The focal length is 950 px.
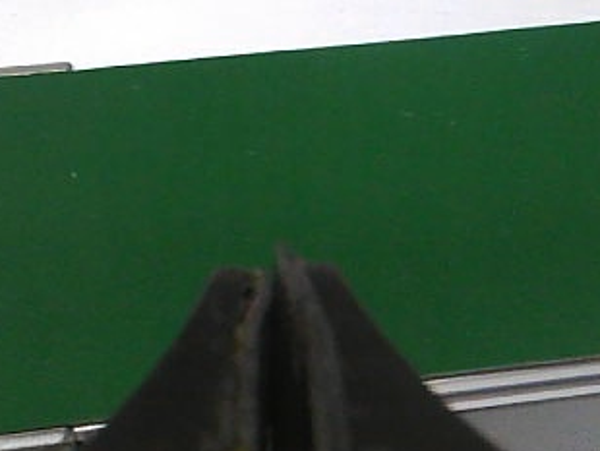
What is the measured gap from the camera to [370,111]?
36.2cm

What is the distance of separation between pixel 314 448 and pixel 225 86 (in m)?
0.29

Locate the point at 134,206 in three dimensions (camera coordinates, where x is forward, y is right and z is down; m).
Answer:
(0.331, -0.058, -0.007)

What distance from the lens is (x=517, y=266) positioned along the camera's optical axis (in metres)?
0.32

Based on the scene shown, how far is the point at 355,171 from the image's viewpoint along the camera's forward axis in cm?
34.5

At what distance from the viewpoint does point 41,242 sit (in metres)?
0.32

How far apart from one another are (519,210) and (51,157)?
16.8 centimetres

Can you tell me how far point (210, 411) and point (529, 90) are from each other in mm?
317

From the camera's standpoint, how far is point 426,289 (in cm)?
31.5

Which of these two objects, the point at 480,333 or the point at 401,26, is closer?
the point at 480,333

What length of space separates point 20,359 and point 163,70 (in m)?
0.13

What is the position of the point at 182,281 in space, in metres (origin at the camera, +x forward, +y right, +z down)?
(0.313, -0.038, 0.018)

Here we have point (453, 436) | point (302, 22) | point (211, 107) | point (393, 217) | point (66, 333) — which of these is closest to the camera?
point (453, 436)

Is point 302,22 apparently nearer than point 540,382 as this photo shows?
No

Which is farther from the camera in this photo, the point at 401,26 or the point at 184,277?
the point at 401,26

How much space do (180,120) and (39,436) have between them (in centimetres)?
12.8

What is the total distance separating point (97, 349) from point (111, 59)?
8.45 inches

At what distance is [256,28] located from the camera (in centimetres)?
49.0

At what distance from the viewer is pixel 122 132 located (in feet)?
1.15

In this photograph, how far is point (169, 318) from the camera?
1.000 feet

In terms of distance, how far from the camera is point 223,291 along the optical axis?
104 mm

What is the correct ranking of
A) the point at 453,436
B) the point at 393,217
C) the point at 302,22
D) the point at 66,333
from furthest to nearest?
the point at 302,22
the point at 393,217
the point at 66,333
the point at 453,436

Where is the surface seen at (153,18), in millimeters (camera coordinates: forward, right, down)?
(490, -77, -109)
